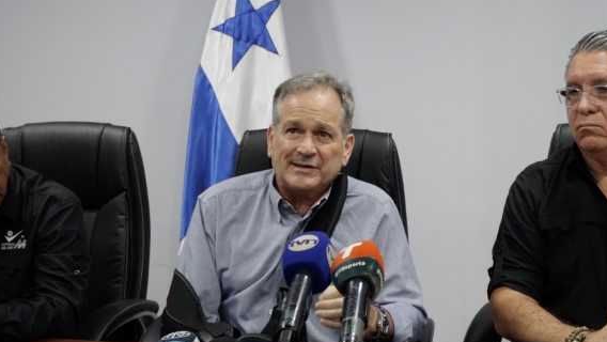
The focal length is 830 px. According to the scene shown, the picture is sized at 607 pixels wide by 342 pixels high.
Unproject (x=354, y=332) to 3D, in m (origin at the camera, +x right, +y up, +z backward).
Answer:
(0.08, -0.25, -1.27)

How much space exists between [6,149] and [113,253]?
459mm

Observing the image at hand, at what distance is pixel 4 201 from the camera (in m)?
2.37

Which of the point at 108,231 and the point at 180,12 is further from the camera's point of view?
the point at 180,12

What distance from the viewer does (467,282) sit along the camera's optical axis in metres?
3.41

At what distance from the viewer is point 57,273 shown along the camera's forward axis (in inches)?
90.8

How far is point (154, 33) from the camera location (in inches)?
145

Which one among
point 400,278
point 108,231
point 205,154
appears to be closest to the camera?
point 400,278

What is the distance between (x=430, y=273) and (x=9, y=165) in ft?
5.81

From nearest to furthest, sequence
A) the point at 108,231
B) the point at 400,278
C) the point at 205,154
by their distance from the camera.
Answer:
1. the point at 400,278
2. the point at 108,231
3. the point at 205,154

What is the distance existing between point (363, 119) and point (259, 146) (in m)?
1.05

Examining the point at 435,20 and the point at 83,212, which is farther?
the point at 435,20

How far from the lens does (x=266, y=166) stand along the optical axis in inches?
97.5

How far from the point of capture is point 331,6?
3492 mm

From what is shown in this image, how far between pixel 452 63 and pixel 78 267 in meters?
1.74

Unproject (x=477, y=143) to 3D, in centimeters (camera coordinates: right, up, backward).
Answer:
(71, 11, -335)

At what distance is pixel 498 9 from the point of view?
330cm

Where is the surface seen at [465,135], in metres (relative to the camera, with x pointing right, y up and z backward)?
(0.66, 0.15, -3.36)

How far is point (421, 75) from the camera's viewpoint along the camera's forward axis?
3398mm

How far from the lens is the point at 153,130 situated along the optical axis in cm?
372

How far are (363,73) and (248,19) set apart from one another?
524 mm

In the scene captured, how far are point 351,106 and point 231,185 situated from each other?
40cm

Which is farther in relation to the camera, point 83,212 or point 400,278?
point 83,212
